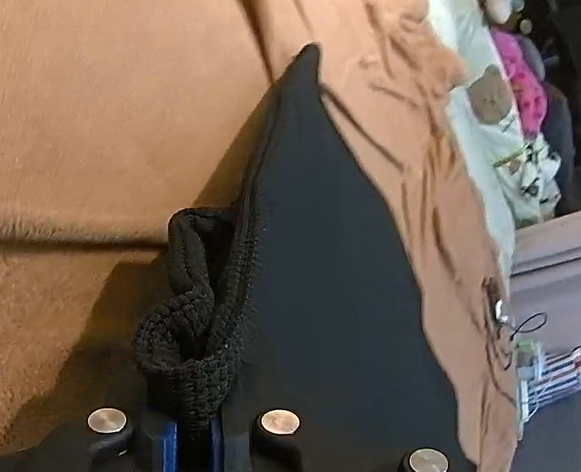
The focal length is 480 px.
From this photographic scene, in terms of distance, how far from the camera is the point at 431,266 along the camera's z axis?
2.016 ft

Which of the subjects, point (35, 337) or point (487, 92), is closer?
point (35, 337)

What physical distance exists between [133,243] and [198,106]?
0.082 m

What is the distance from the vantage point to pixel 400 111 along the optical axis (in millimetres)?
587

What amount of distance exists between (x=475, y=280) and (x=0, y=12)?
828 mm

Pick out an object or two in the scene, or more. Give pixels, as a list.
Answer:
- black garment (332, 221)

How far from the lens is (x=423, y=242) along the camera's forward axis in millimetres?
593

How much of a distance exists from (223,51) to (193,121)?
2.39 inches

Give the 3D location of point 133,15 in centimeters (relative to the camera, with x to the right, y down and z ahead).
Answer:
(-6.4, -9.4, 18.1)

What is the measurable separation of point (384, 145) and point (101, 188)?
0.388m

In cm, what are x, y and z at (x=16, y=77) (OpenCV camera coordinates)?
(-8.2, -4.9, 12.4)

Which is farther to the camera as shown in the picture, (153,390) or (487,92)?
(487,92)

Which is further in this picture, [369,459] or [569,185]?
[569,185]

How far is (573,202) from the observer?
1.842 meters

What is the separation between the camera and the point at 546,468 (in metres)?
1.601

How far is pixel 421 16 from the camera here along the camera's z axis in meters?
0.766

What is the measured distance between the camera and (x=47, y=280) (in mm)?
126

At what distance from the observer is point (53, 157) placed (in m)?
0.134
